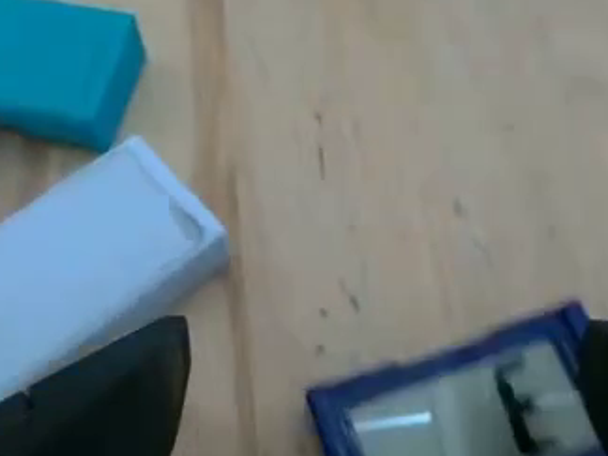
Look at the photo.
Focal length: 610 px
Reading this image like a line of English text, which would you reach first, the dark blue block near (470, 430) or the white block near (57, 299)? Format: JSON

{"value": "the white block"}

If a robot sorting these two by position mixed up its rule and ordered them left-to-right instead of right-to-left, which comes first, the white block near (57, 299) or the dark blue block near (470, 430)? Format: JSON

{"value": "the white block"}

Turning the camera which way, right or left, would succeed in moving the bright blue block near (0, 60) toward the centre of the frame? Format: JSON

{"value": "left"}

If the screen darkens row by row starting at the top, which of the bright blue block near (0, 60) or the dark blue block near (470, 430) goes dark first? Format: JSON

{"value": "the bright blue block"}

